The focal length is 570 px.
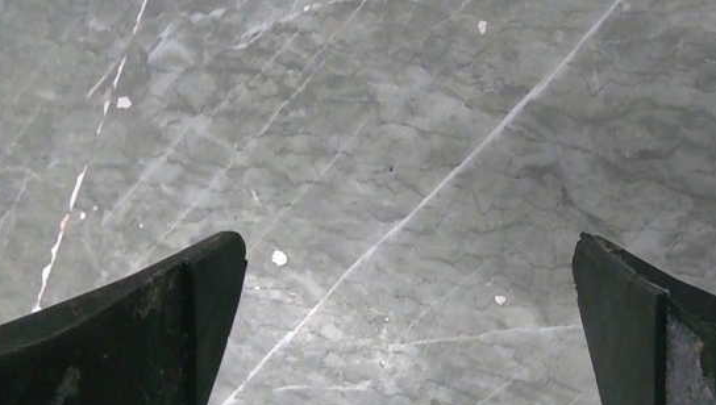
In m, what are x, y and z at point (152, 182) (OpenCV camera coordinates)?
(-0.097, -0.010, 0.285)

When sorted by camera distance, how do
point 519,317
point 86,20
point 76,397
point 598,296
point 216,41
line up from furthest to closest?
point 86,20
point 216,41
point 519,317
point 598,296
point 76,397

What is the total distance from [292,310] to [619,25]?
0.584ft

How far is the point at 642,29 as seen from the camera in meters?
0.197

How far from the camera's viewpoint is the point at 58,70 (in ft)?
1.007

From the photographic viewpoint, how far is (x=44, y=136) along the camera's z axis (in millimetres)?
311

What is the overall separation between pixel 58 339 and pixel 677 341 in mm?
91

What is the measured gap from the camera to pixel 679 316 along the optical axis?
8.4cm

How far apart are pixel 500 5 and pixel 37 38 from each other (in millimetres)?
240

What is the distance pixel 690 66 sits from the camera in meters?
0.191

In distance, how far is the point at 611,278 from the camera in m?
0.115

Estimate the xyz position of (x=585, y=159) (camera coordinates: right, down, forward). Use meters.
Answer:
(0.086, -0.016, 0.207)

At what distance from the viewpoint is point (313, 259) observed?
0.827 ft

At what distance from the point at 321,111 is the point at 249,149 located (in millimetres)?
39

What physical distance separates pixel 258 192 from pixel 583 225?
0.140 metres

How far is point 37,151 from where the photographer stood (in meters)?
0.313

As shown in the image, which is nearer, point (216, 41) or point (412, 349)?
point (412, 349)

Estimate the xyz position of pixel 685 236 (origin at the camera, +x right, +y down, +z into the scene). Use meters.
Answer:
(0.118, 0.012, 0.193)

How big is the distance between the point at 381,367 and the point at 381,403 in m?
0.015

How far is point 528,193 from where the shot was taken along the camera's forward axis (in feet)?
0.707

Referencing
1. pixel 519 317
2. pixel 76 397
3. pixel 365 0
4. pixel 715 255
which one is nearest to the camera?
pixel 76 397

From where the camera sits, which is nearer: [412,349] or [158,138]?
[412,349]

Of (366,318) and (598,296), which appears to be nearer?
(598,296)
